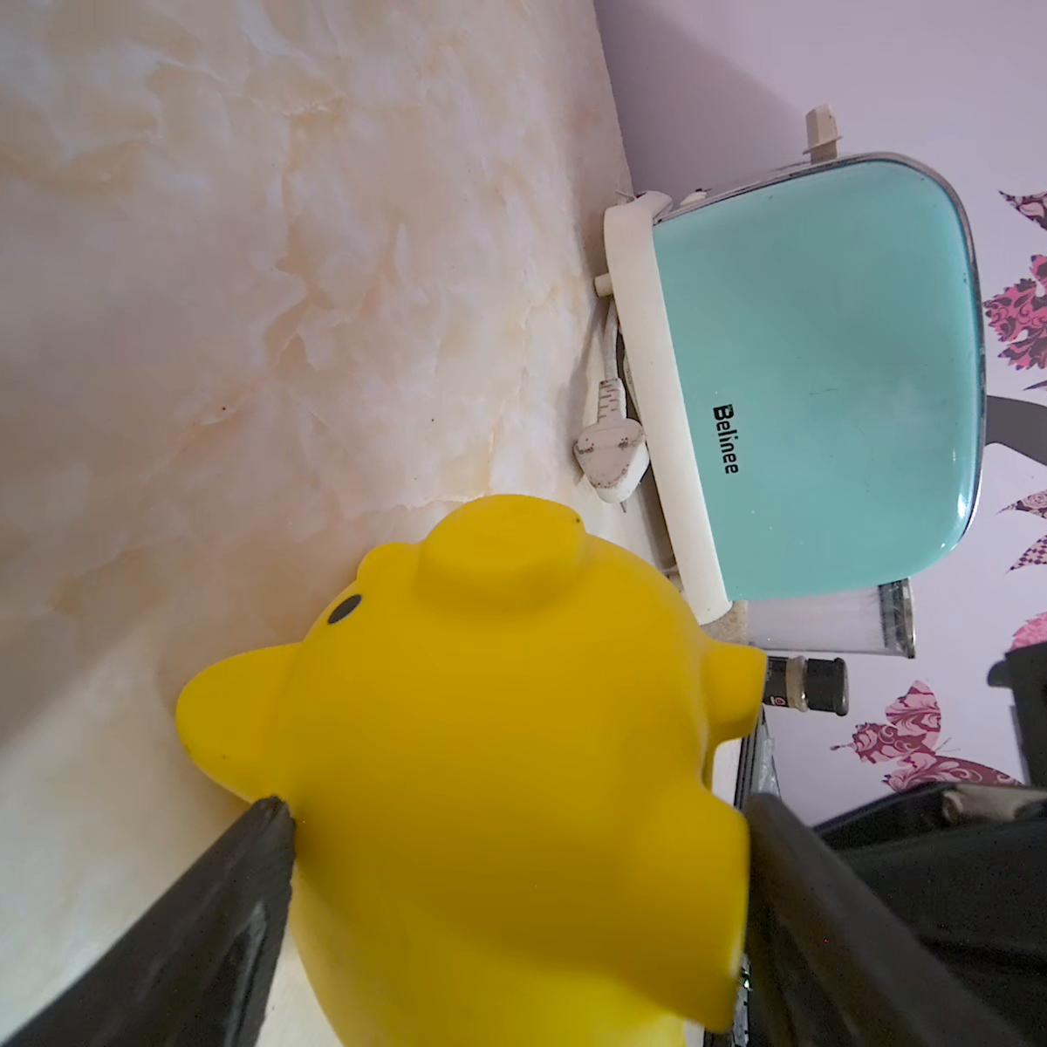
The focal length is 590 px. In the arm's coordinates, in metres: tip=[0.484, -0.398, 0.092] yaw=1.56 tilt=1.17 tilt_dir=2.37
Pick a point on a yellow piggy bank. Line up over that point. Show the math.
Yellow piggy bank: pixel (479, 688)
Going straight down, the gripper lands at: (508, 832)
Offset right in the picture ~ -0.005 m
Offset up in the picture ~ 0.022 m
Picture right, in the arm's axes = (cos(yaw), sin(yaw)) = (cos(1.56), sin(1.56)) = (0.011, 1.000)
Picture up, in the arm's axes = (-sin(yaw), cos(yaw)) = (-1.000, 0.011)
Move = offset right * picture right + offset up * picture up = -0.005 * (0.011, 1.000) + 0.022 * (-1.000, 0.011) = (-0.022, -0.005) m
Target = tip + move = (0.484, -0.398) + (-0.022, -0.005) = (0.462, -0.403) m
Distance to move = sqrt((-0.022)**2 + (-0.005)**2) = 0.023 m
Already lined up (within 0.02 m)? 0.023 >= 0.02, so no
